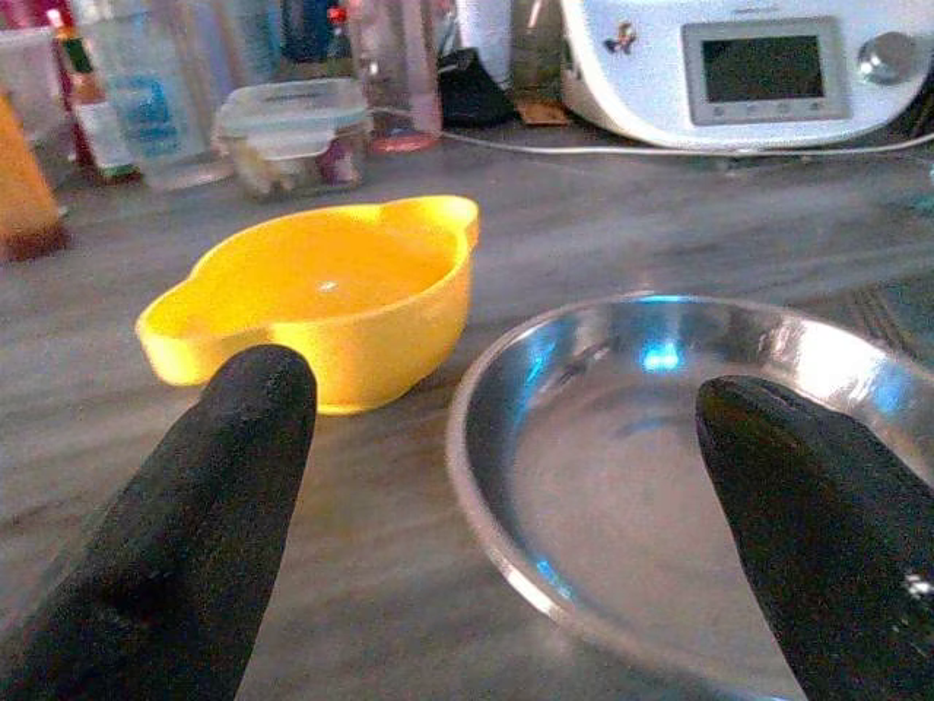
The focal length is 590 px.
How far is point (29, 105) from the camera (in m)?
0.448
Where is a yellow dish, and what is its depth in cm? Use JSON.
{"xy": [358, 285], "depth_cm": 27.1}
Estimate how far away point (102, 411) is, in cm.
24.2
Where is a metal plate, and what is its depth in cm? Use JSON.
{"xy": [578, 475], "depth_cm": 19.5}
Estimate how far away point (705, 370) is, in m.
0.224
